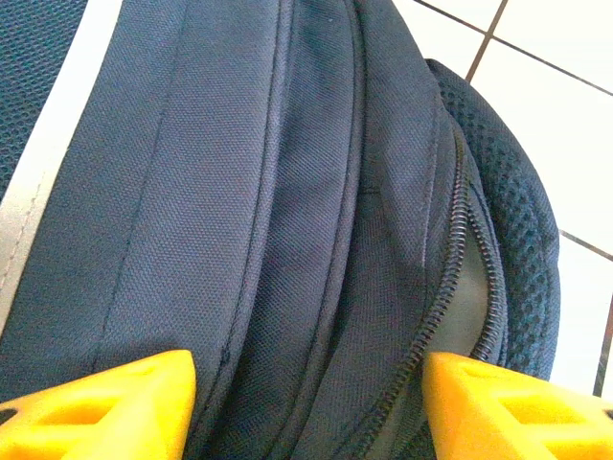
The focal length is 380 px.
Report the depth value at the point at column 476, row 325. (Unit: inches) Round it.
~4 inches
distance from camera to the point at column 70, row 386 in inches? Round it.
~3 inches
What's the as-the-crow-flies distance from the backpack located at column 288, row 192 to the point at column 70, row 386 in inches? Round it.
~3 inches
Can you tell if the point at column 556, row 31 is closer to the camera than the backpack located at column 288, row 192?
nope
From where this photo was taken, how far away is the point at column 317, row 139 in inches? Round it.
~5 inches
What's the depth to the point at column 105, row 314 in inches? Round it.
~4 inches
